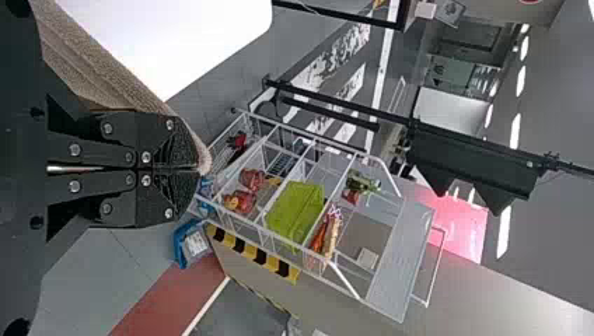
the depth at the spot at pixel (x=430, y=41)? 9384 millimeters
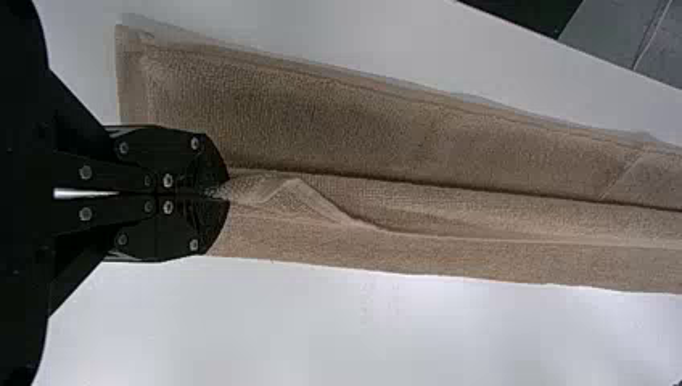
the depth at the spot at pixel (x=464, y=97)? 240 millimeters
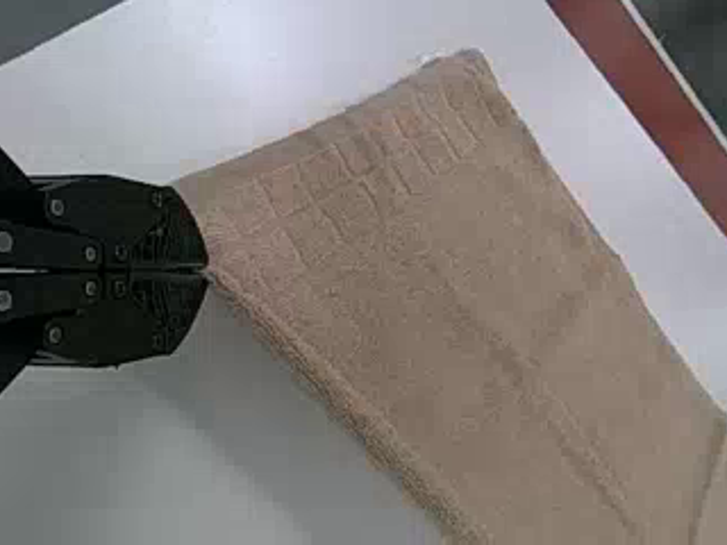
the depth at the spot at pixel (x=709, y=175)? 2545 millimeters
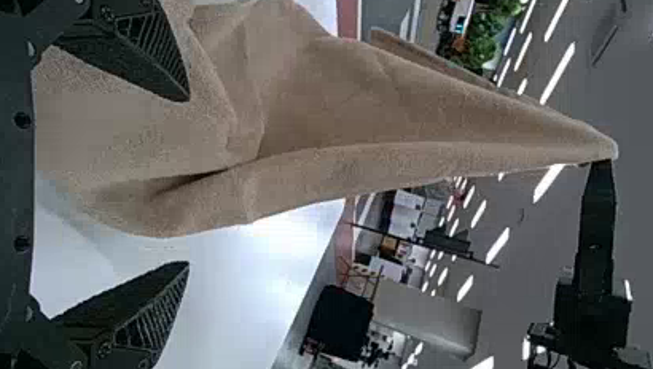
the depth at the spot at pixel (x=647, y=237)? 2901 millimeters
